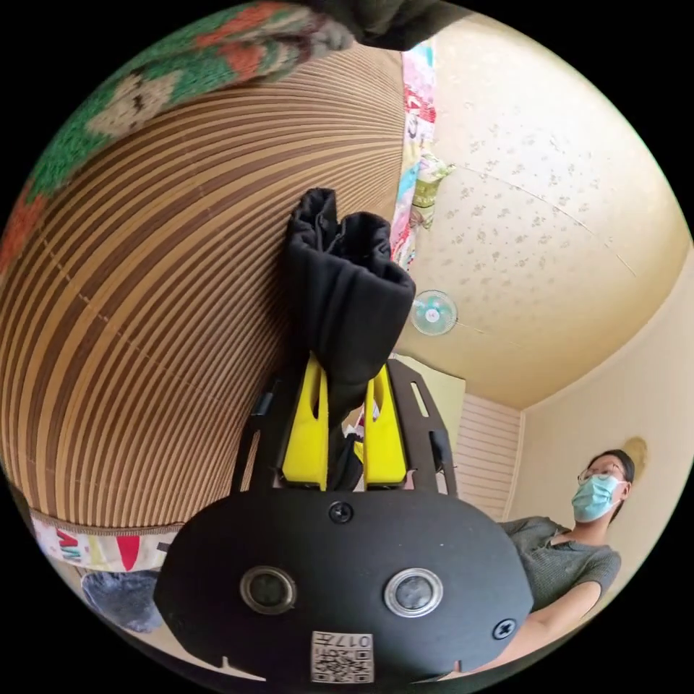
Operator: Is distance camera to the point at (453, 371) smaller than 1.1 meters?
Robot: No
Operator: Is distance camera to the point at (208, 290) smaller than 0.053 meters?
Robot: No
Operator: Is distance camera to the point at (467, 256) smaller than 2 meters?
Robot: Yes
Operator: Is distance camera to the point at (197, 457) smaller than 0.3 meters?
Robot: Yes
Operator: Is distance camera to the point at (439, 231) smaller than 1.9 meters?
Robot: Yes
